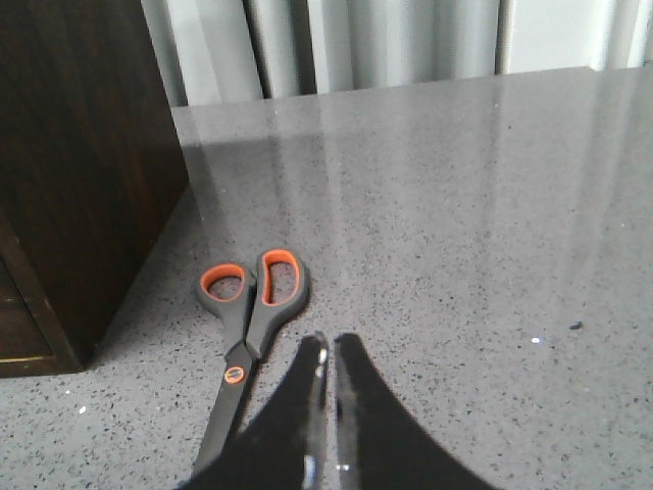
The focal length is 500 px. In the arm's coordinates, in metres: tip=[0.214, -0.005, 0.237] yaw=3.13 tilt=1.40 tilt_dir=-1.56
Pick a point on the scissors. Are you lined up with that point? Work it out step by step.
Scissors: at (250, 307)
Going straight down, the gripper lands: below the image
Offset right in the image ≈ -0.066 m
Offset up in the image ≈ 0.170 m
Image right, in the arm's axes = (cos(yaw), sin(yaw)) = (cos(3.13), sin(3.13)) = (-1.000, 0.012)
Image up, in the arm's axes = (-sin(yaw), cos(yaw)) = (-0.012, -1.000)
Move = offset right × image right + offset up × image up = -0.066 × (-1.000, 0.012) + 0.170 × (-0.012, -1.000) = (0.064, -0.171) m
New position = tip + move = (0.214, -0.005) + (0.064, -0.171) = (0.278, -0.176) m
Length of the move = √(0.064² + (-0.171)²) = 0.183 m
Lined up (within 0.02 m)? 0.183 ≥ 0.02, so no
